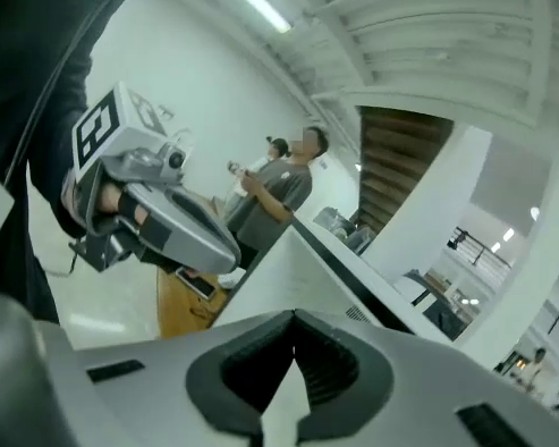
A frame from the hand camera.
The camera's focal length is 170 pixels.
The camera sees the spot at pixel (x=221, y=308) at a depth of 0.42 m.
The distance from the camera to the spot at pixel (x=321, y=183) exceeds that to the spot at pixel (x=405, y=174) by 2.10 m.
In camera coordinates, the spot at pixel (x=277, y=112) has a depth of 2.90 m.
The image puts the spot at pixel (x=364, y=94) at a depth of 1.63 m.
